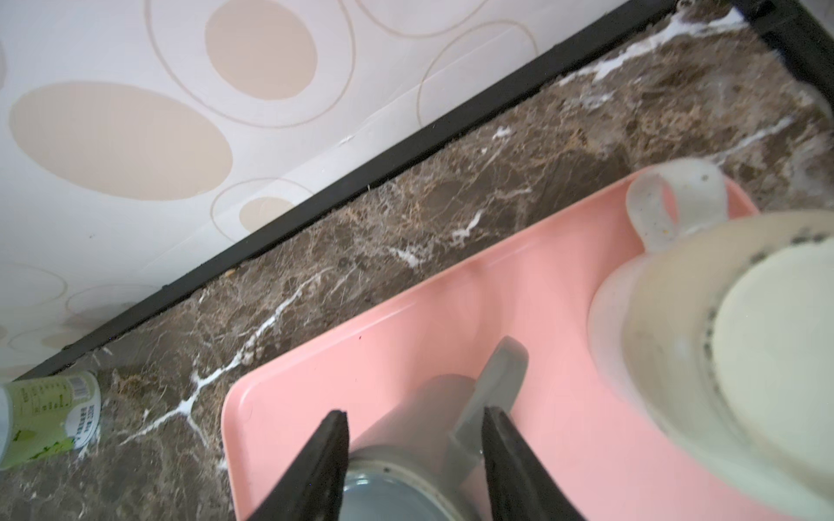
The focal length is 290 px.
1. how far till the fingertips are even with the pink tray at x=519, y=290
around 97 mm
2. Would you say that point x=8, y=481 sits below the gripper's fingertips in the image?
yes
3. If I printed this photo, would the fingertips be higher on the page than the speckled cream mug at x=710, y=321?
no
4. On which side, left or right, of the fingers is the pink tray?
right
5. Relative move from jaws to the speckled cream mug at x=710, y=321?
84 mm to the right, 36 mm up, 3 mm forward
